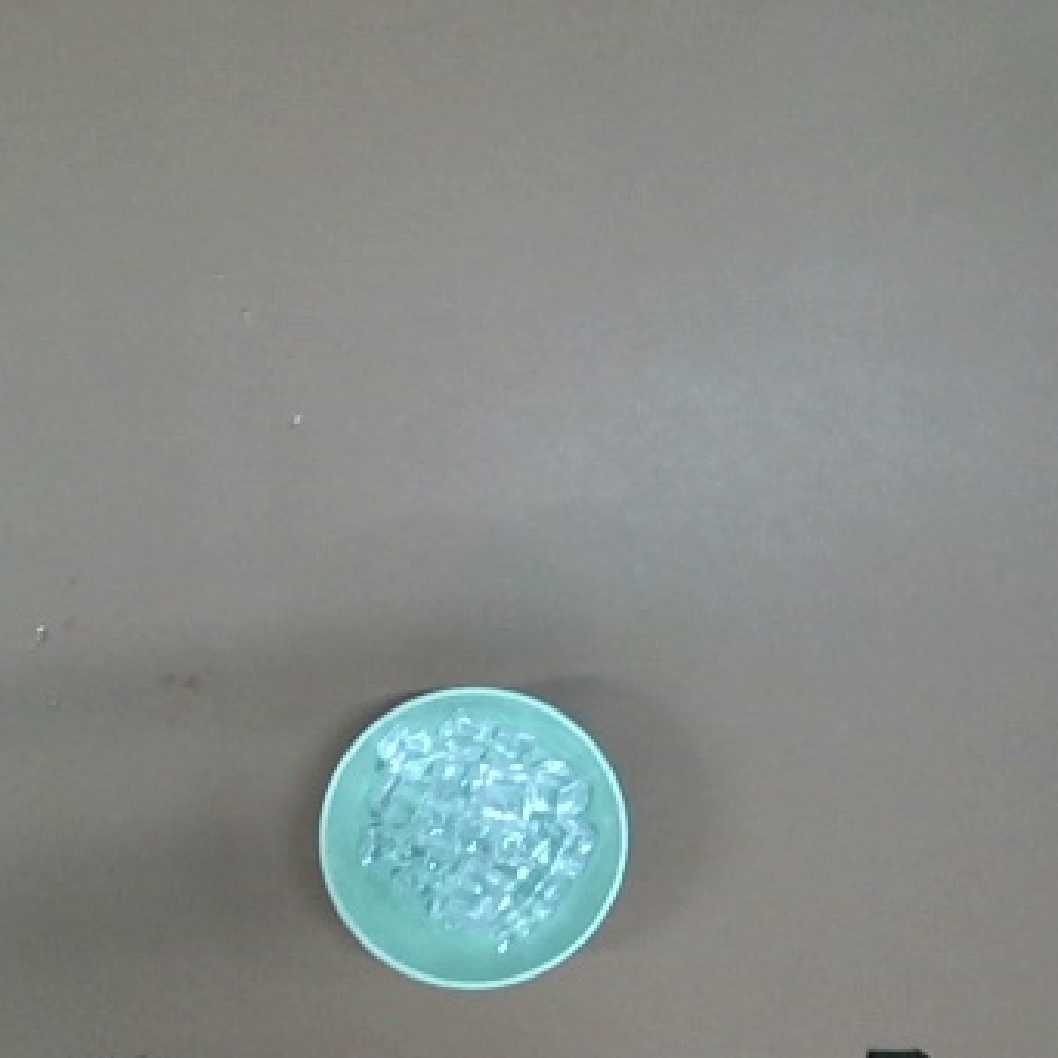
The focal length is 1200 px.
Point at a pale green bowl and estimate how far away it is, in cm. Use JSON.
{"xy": [388, 920], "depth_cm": 54.0}
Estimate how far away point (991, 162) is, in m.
0.562
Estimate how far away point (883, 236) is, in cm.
56.2
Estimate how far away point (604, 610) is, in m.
0.569
